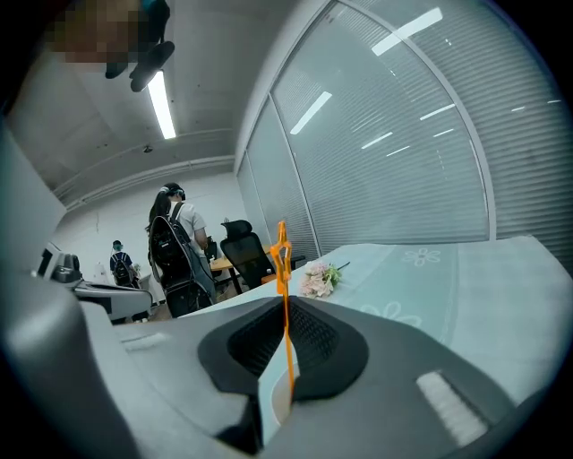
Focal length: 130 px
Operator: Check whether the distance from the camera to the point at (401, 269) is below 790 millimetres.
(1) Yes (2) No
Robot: 1
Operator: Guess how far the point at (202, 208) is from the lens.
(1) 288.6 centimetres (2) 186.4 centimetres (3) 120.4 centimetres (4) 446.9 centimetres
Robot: 1
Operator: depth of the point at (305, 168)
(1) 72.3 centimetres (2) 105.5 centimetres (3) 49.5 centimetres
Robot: 2
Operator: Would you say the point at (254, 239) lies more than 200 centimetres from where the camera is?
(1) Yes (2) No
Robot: 2
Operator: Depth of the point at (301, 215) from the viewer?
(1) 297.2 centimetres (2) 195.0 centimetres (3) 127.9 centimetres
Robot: 3
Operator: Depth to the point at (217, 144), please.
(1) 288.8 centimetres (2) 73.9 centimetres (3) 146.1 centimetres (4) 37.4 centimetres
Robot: 1
